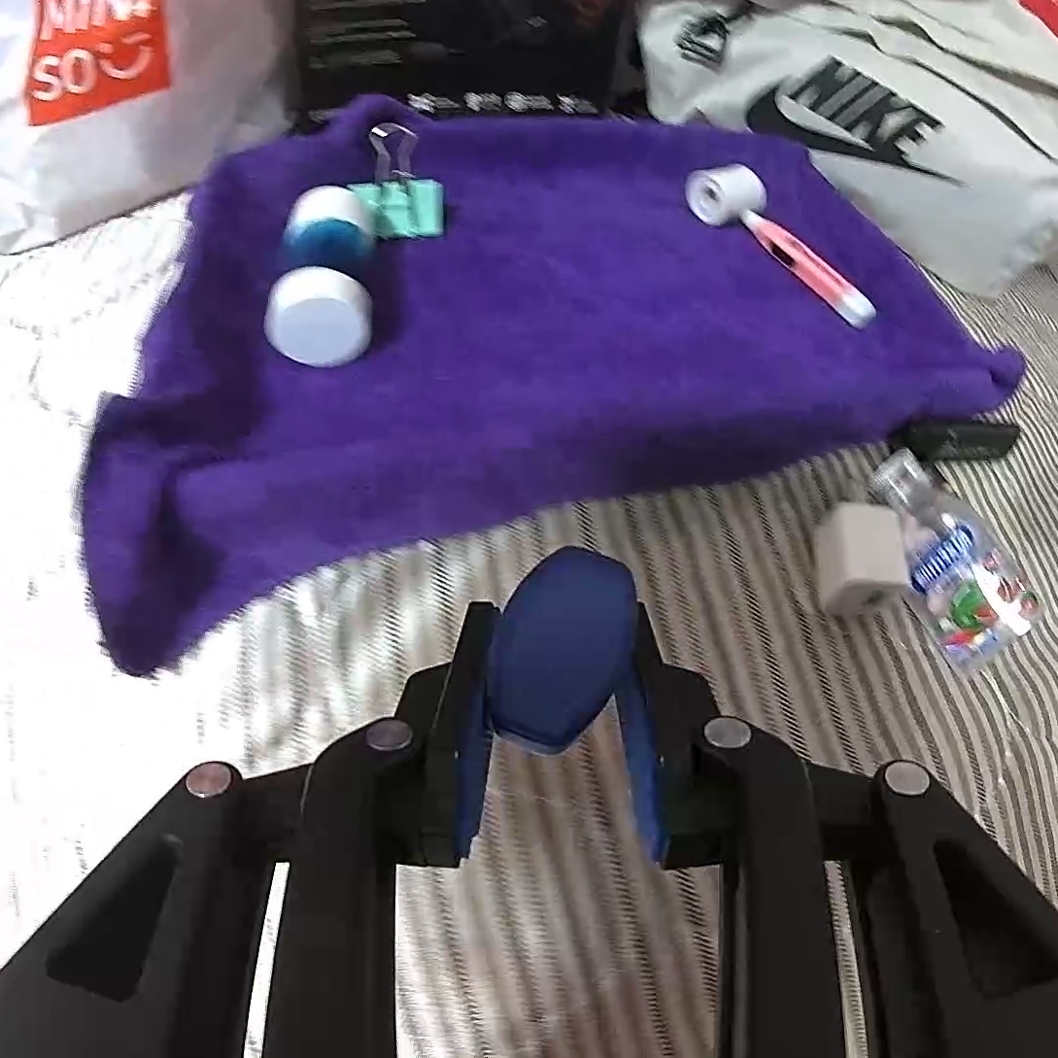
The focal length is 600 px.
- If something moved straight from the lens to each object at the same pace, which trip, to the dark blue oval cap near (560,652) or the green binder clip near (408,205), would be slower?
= the green binder clip
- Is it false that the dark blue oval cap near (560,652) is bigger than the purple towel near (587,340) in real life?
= yes
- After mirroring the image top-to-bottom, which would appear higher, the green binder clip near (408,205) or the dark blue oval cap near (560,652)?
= the dark blue oval cap
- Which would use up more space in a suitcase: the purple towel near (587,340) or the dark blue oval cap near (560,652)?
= the purple towel
